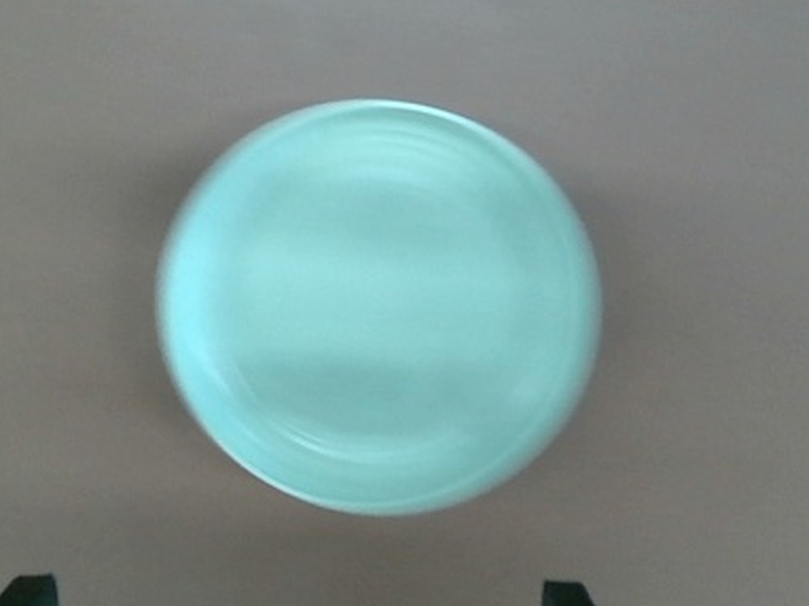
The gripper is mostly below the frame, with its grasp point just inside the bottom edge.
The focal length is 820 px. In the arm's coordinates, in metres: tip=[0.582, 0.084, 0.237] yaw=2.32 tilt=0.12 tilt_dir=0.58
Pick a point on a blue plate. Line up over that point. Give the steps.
Blue plate: at (380, 297)
Spot straight below the gripper: (346, 307)
Gap right in the picture: about 0.017 m
Gap up in the picture: about 0.005 m
Picture right, in the arm's axes = (cos(yaw), sin(yaw)) = (cos(2.32), sin(2.32)) = (-0.681, 0.732)
Picture up, in the arm's axes = (-sin(yaw), cos(yaw)) = (-0.732, -0.681)
Move = gap right * picture right + gap up * picture up = 0.017 * (-0.681, 0.732) + 0.005 * (-0.732, -0.681) = (-0.015, 0.009) m
New position = tip + move = (0.582, 0.084) + (-0.015, 0.009) = (0.567, 0.093) m
Length of the move = sqrt((-0.015)^2 + 0.009^2) = 0.017 m
Lined up to begin with (within 0.02 m)? 0.017 < 0.02, so yes
